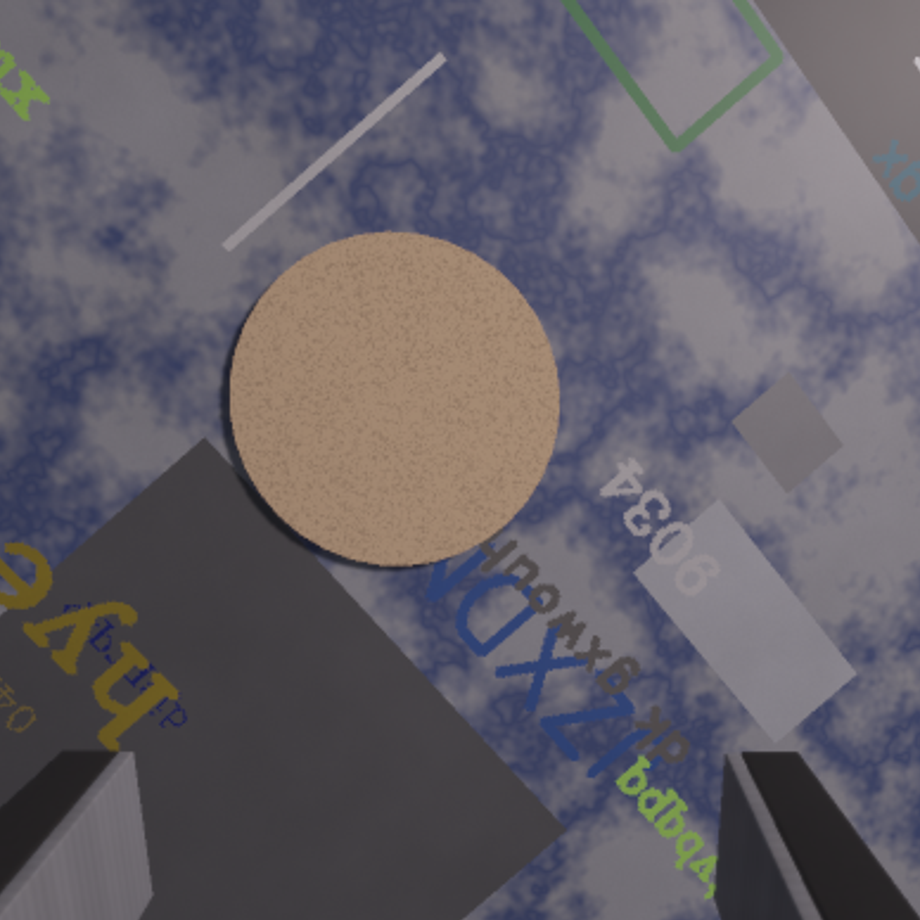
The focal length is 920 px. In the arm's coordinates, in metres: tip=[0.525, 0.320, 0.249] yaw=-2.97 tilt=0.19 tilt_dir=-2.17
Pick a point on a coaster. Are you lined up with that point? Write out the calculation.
Coaster: at (394, 399)
Going straight down, the gripper lands at: (406, 588)
Offset right in the image ≈ -0.002 m
Offset up in the image ≈ 0.055 m
Image right, in the arm's axes = (cos(yaw), sin(yaw)) = (cos(-2.97), sin(-2.97)) = (-0.985, -0.171)
Image up, in the arm's axes = (-sin(yaw), cos(yaw)) = (0.171, -0.985)
Move = offset right × image right + offset up × image up = -0.002 × (-0.985, -0.171) + 0.055 × (0.171, -0.985) = (0.011, -0.054) m
Target = tip + move = (0.525, 0.320) + (0.011, -0.054) = (0.536, 0.266) m
Distance to move = √(0.011² + (-0.054)²) = 0.055 m
Lined up (within 0.02 m)? 0.055 ≥ 0.02, so no
